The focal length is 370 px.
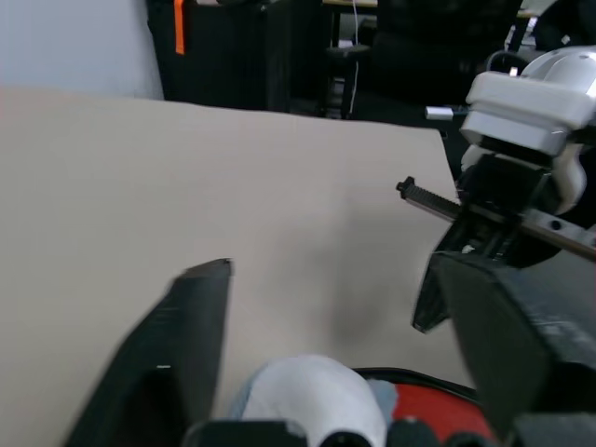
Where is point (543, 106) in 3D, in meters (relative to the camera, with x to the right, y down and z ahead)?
(0.102, -0.050, 0.150)

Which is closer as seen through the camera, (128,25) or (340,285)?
(340,285)

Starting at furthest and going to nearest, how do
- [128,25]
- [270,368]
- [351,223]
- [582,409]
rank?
[128,25]
[351,223]
[270,368]
[582,409]

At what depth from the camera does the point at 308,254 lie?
0.312 meters

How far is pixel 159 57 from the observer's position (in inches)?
42.16

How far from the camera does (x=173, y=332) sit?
68 mm

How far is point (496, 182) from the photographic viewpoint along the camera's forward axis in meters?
0.195

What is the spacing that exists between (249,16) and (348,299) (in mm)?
920

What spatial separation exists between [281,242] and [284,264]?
0.025m

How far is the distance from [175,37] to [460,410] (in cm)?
112.9

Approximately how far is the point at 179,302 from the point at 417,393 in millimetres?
186

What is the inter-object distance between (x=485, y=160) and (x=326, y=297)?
0.478 ft

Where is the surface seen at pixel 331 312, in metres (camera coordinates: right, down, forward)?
(0.024, 0.063, 0.269)

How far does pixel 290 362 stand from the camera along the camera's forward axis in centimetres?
16.5

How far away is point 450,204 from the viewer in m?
0.247

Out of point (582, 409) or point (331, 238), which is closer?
point (582, 409)

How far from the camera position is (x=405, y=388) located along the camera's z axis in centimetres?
21.4

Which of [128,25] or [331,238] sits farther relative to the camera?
[128,25]

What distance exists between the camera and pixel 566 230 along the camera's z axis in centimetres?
18.8

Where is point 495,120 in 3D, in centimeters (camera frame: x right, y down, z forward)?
(9.0, -4.9, 16.6)

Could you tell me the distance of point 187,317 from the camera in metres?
0.071

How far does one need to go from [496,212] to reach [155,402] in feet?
0.620

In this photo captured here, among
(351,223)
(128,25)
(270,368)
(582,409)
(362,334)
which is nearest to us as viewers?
(582,409)
